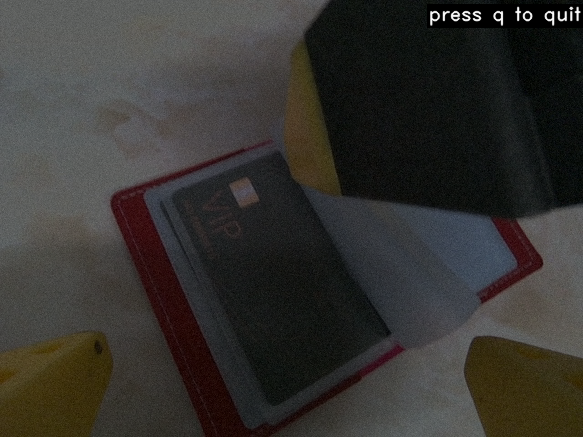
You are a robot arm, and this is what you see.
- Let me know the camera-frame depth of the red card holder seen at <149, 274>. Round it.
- 13 cm
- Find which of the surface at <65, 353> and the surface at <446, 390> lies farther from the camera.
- The surface at <446, 390>
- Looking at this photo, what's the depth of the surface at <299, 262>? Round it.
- 14 cm
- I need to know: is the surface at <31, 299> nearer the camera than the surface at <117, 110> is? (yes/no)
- Yes
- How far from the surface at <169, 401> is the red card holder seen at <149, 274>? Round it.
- 5 cm
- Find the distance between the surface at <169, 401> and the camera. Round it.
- 13 cm
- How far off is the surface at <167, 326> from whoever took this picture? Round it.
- 13 cm
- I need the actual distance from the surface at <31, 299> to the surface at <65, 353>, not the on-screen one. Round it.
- 7 cm
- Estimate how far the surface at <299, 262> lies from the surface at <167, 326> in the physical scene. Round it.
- 5 cm
